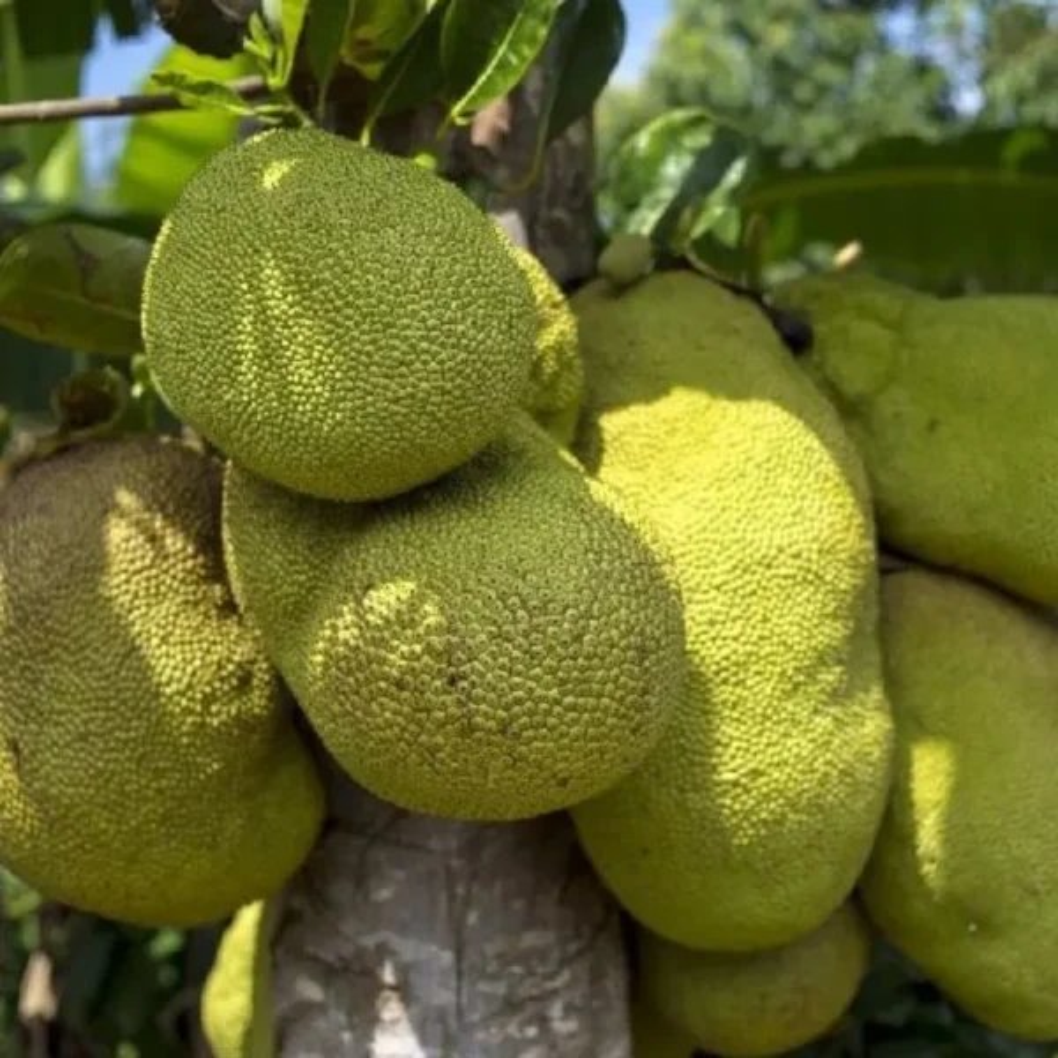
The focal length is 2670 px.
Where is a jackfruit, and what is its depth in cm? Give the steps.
Location: (748, 621)
Edges: (700, 277), (769, 944)
Apparent span = √((769 - 700)² + (944 - 277)²) = 671 px
True span ≈ 43.0 cm
Distance = focal length × true span / apparent span = 2670 × 43.0 / 671 = 171.1 cm
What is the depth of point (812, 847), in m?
1.692
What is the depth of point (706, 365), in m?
1.805
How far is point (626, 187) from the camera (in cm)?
207.2
